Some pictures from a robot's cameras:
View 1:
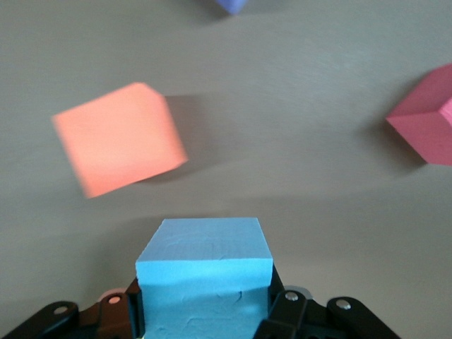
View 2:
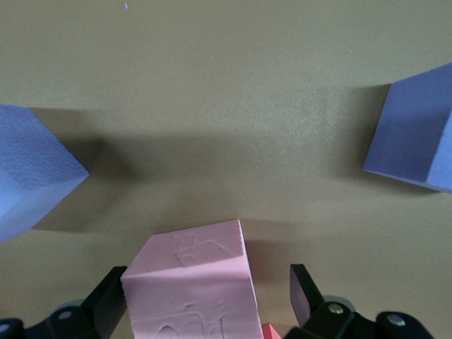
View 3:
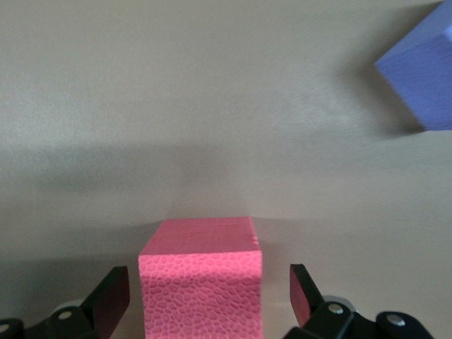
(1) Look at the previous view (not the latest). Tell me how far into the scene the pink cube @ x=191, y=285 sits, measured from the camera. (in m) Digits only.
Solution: 0.13
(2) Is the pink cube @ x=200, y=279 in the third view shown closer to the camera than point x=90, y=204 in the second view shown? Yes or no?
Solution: Yes
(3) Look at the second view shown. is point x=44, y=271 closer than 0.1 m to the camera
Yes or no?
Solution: No
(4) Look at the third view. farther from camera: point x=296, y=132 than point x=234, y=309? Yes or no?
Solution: Yes
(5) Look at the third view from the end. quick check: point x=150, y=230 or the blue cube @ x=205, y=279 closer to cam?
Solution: blue cube @ x=205, y=279
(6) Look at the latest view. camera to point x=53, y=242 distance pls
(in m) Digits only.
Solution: 0.19
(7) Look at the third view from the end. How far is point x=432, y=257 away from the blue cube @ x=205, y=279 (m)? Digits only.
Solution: 0.25
